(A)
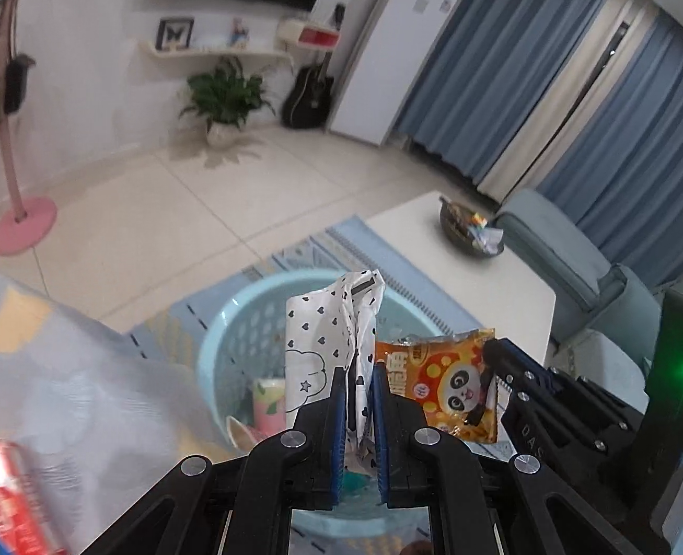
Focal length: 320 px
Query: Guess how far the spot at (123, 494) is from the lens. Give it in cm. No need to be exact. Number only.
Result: 9
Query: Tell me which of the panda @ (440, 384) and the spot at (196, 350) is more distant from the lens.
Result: spot at (196, 350)
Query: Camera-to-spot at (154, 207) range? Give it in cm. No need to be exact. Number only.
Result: 121
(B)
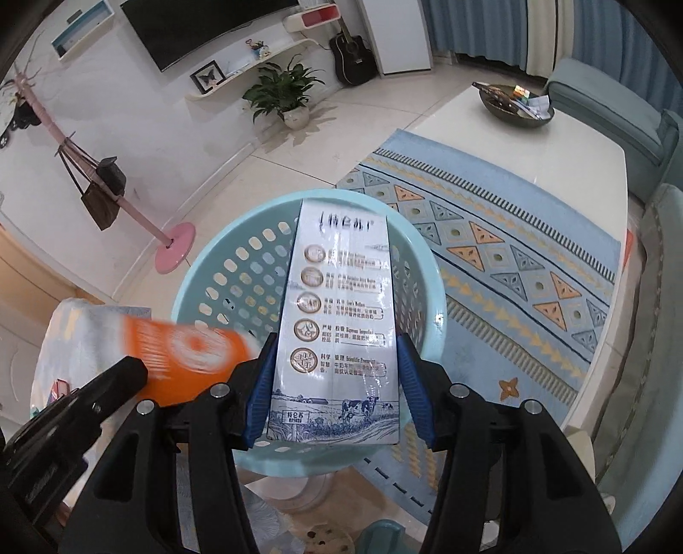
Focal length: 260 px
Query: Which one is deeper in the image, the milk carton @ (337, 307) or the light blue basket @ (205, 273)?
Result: light blue basket
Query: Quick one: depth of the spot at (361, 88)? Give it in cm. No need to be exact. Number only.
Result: 176
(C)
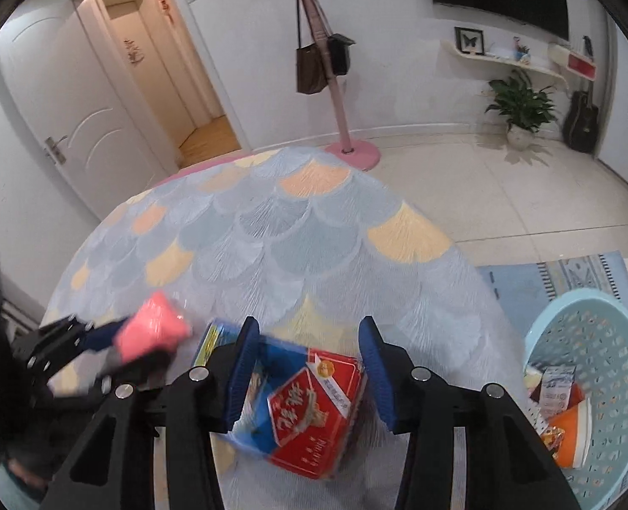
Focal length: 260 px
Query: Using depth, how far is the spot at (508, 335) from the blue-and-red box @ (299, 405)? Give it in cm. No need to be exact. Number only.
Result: 11
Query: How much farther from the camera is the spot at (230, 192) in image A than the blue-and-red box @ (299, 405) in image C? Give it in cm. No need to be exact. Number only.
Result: 135
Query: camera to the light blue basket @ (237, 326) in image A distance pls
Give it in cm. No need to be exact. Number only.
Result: 29
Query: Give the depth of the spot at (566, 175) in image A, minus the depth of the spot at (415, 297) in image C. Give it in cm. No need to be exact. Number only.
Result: 181
